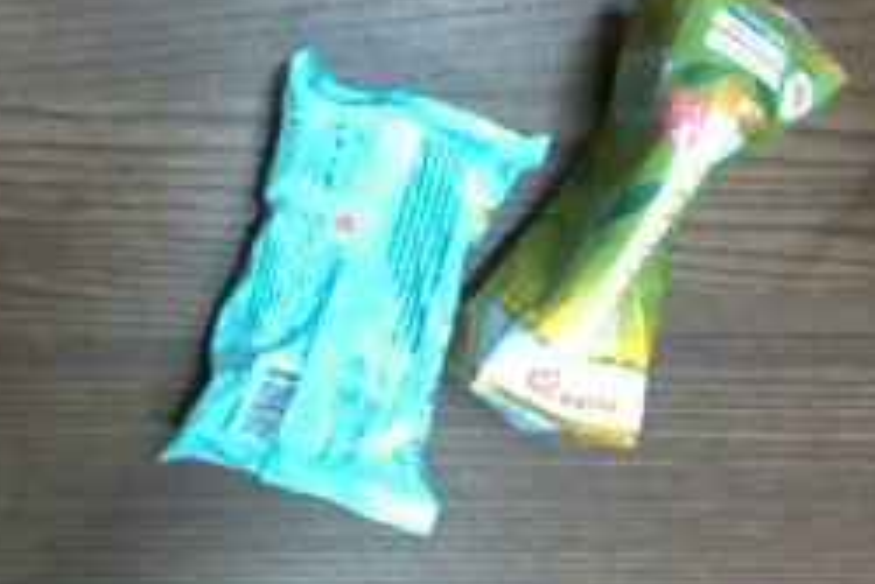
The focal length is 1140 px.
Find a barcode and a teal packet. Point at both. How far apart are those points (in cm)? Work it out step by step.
Barcode: at (274, 379), depth ≈ 32.8 cm
Teal packet: at (393, 173), depth ≈ 32.6 cm
Difference across the image ≈ 6.8 cm
Depth difference = 32.8 - 32.6 = 0.2 cm
Straight-line distance = √(difference across the image² + depth difference²) = √(6.8² + 0.2²) = 6.8 cm
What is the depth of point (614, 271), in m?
0.297
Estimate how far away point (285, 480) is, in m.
0.340
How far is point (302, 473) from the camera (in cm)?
33.8
